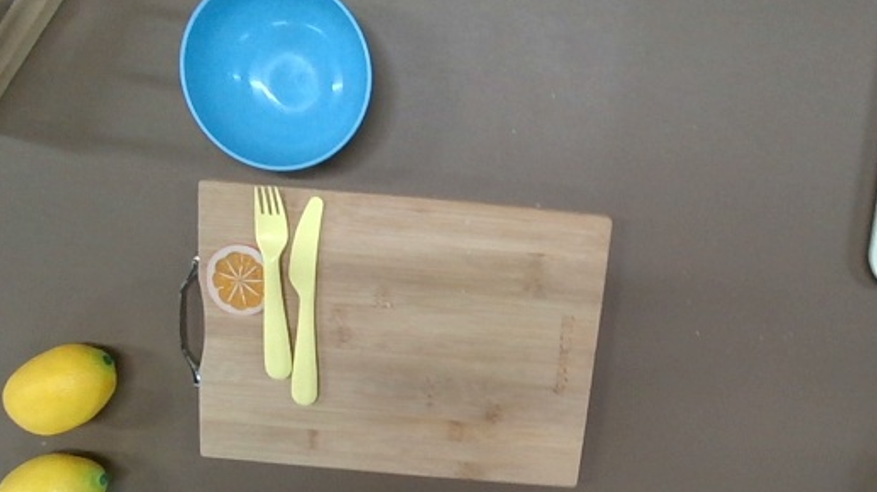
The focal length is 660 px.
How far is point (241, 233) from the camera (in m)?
0.52
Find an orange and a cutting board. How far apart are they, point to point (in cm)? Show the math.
Orange: pixel (234, 270), depth ~ 52.7 cm
Cutting board: pixel (457, 309), depth ~ 54.0 cm
Difference in the image plane ~ 18.1 cm
Depth difference = 54.0 - 52.7 = 1.3 cm
Straight-line distance = sqrt(difference in the image plane**2 + depth difference**2) = sqrt(18.1**2 + 1.3**2) = 18.1 cm
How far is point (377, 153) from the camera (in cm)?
52.5
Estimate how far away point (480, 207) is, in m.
0.52
